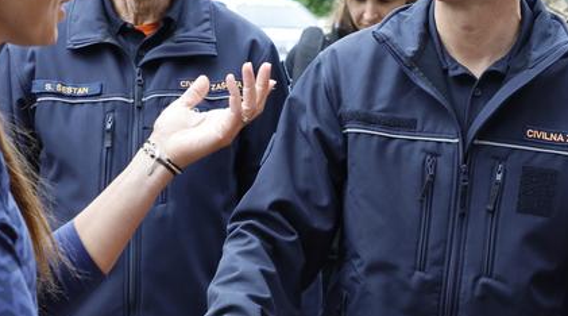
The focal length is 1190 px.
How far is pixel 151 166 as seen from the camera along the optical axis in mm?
2811

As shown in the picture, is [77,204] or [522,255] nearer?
[522,255]

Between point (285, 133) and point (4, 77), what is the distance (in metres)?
1.07

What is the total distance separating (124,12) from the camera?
355 centimetres

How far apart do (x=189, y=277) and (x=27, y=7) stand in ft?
4.79

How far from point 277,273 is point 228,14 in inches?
43.8

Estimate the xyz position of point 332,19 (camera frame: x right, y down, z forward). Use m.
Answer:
(0.22, -0.63, 5.42)

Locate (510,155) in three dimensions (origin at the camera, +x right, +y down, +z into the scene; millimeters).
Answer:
(512, -5, 2707)

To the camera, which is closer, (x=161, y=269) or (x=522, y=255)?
(x=522, y=255)

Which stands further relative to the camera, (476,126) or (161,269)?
(161,269)

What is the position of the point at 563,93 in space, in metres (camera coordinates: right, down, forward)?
(0.64, -0.15, 2.76)

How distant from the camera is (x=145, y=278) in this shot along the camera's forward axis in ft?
10.8

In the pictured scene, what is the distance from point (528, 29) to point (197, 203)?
3.47 feet

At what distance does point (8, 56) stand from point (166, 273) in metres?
0.83

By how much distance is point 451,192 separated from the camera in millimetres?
2700

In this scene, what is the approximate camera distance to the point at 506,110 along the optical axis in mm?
2739

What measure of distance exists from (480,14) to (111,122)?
44.3 inches

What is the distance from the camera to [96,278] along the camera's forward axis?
2.64m

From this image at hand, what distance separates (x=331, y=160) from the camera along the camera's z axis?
2.85 m

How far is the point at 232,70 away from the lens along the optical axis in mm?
3500

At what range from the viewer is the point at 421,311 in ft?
8.83
